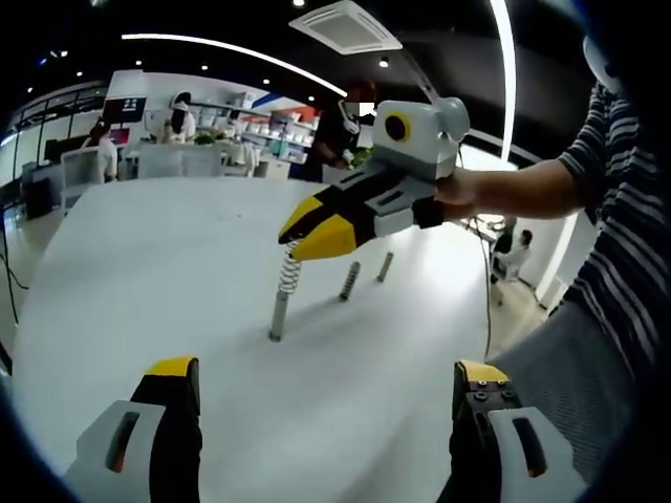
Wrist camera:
The camera is separated from the spot at pixel (260, 84) by 380cm.
The spot at pixel (224, 244) sits 37cm from the camera.
The distance from the spot at pixel (274, 137) to the spot at pixel (224, 244) is 474cm.
The distance from the spot at pixel (260, 84) to the spot at pixel (463, 347) is 585cm.
Measured from the camera, the spot at pixel (308, 200) is 19cm away.
A string stretched from the spot at pixel (418, 440) to the spot at pixel (308, 200) would measure 24cm.
Of the spot at pixel (392, 366) and the spot at pixel (274, 137), the camera is closer to the spot at pixel (392, 366).
In camera coordinates, the spot at pixel (463, 347) has a depth of 27cm.
